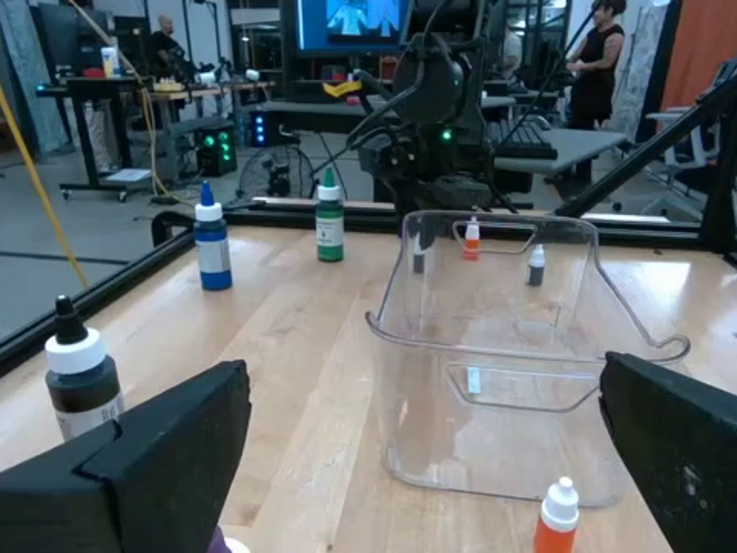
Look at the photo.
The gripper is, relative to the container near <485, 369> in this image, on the left.
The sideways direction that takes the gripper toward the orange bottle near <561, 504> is right.
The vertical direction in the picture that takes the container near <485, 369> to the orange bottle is down.
